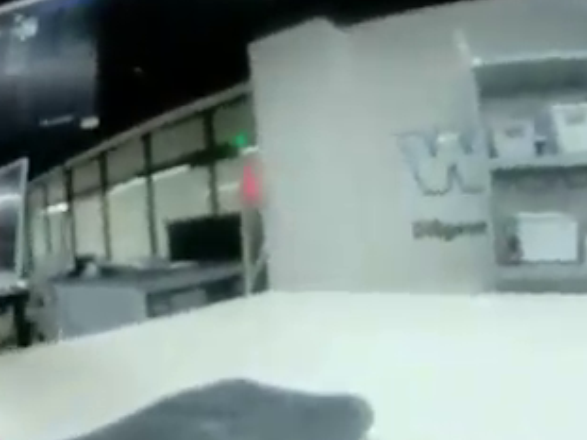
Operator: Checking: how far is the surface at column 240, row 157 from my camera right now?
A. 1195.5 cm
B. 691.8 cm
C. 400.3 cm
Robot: C
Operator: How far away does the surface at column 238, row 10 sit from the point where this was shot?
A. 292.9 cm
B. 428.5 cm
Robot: A
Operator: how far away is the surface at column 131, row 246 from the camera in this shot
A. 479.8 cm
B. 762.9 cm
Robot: A
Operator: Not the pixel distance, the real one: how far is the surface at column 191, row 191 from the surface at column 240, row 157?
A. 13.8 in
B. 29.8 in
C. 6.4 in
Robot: B
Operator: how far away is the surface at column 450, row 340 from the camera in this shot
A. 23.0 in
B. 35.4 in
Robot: A
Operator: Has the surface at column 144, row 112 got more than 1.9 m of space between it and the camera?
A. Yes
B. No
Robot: A
